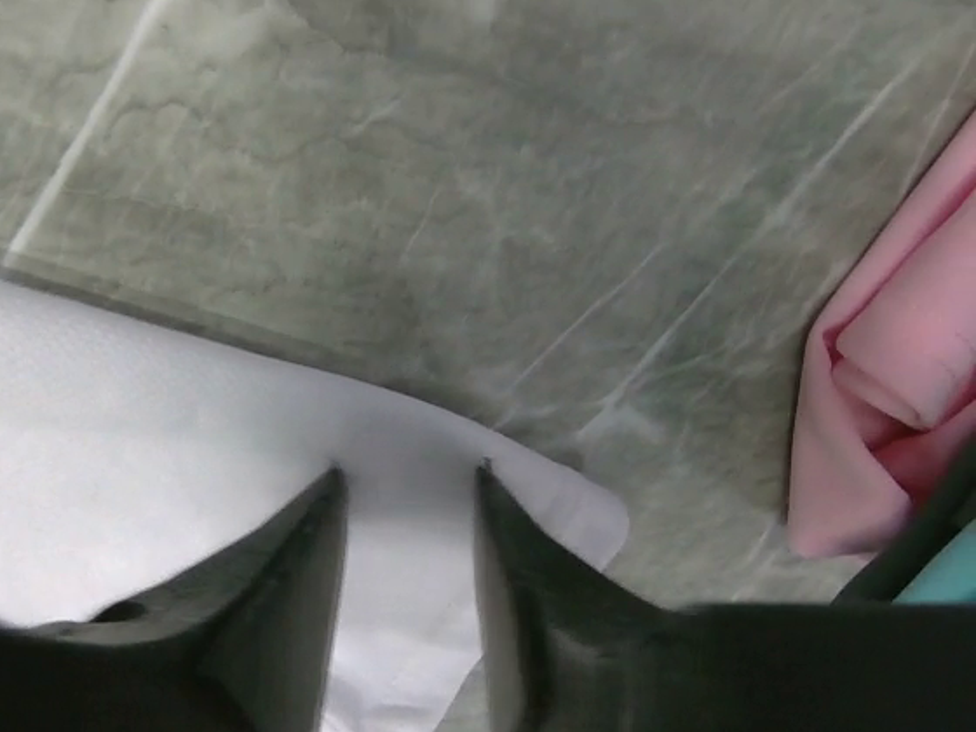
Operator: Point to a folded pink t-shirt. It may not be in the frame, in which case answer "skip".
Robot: (889, 389)
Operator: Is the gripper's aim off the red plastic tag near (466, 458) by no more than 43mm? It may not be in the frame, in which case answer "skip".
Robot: skip
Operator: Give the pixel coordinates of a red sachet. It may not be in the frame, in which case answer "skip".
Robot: skip
